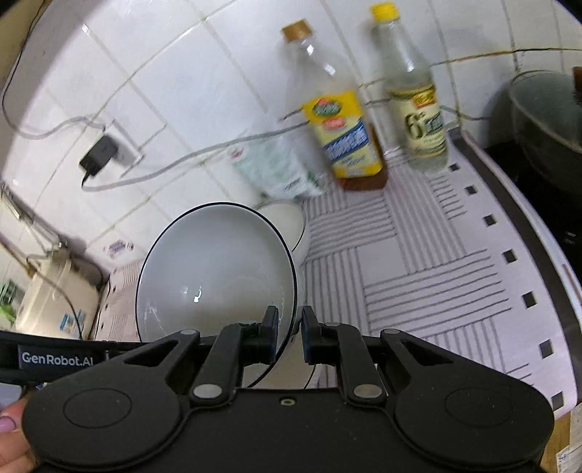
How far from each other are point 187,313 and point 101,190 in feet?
1.543

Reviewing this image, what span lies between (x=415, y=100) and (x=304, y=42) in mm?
147

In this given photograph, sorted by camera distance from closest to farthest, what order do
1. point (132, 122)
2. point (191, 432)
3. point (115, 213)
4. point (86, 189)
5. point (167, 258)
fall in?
point (191, 432) < point (167, 258) < point (132, 122) < point (86, 189) < point (115, 213)

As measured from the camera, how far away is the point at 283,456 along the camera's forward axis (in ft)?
0.129

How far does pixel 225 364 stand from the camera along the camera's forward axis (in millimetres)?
69

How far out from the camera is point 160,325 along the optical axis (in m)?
0.156

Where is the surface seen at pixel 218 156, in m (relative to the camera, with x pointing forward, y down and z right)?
(0.426, -0.163, -0.117)

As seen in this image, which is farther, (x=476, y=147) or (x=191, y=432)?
(x=476, y=147)

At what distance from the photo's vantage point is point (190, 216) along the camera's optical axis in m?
0.160

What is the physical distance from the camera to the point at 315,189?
0.422 metres

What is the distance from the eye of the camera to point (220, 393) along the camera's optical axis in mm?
55

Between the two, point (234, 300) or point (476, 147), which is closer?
point (234, 300)

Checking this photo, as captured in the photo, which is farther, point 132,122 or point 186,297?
point 132,122

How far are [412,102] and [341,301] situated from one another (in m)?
0.255

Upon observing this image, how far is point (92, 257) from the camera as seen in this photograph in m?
0.632

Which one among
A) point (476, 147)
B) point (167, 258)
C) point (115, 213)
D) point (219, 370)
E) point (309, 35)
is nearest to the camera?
point (219, 370)

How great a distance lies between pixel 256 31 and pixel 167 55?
130mm

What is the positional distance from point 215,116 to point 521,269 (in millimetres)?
455

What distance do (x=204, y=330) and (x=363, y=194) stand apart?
30.3cm

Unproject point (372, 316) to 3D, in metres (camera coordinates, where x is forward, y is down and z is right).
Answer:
(0.272, 0.066, 0.089)

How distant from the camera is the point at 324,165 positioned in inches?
17.26

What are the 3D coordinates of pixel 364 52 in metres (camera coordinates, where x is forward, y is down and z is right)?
(0.289, -0.279, 0.105)

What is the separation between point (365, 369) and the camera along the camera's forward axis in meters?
0.065
